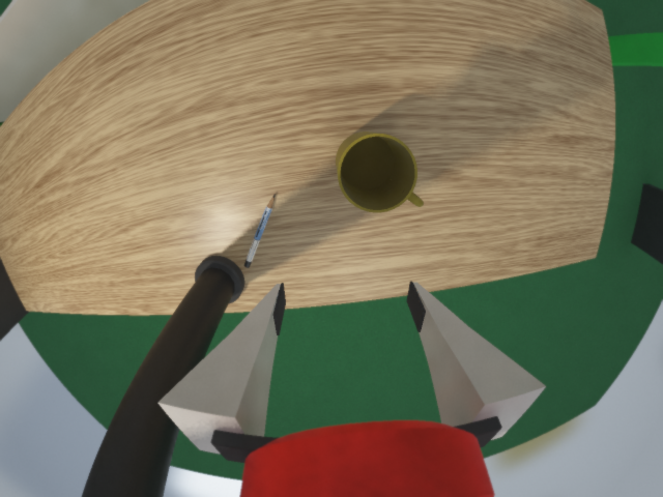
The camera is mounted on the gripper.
more distant: the point at (283, 349) or the pencil at (259, 233)	the point at (283, 349)
the point at (591, 250)/the mug at (376, 172) closer to camera	the mug at (376, 172)
camera range to the point at (525, 127)	33.1cm
point-to-point distance the mug at (376, 172)–the pencil at (259, 233)	19.6cm
straight-line distance the point at (525, 127) to the point at (283, 349)	163.1cm
camera range to the point at (528, 158)	35.4cm
distance from camera to the point at (340, 422)	202.1cm
